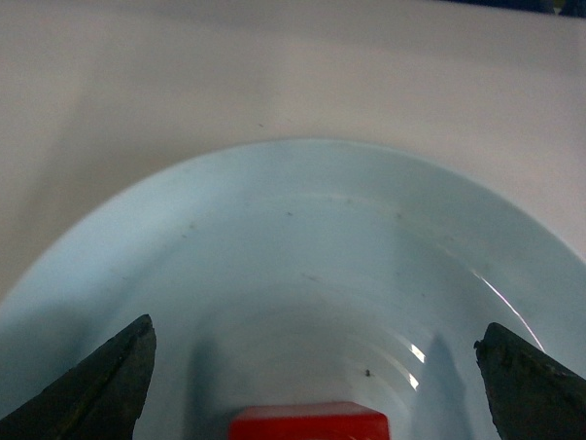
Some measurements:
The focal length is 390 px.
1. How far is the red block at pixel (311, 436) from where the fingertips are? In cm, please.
2.6
